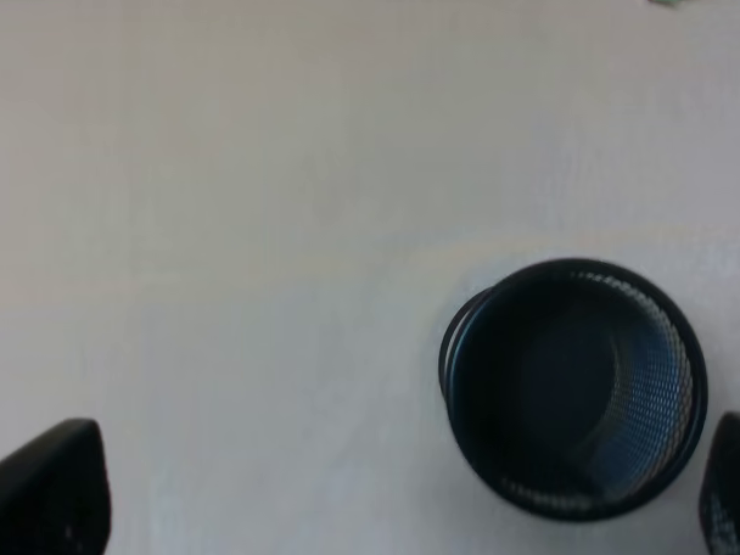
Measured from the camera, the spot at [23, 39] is 14.7 in away.
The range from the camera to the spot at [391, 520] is 13.7 in.
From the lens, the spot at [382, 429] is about 13.9 in away.
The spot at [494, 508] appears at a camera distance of 13.7 in.
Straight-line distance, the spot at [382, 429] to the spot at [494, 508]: 2.5 in.
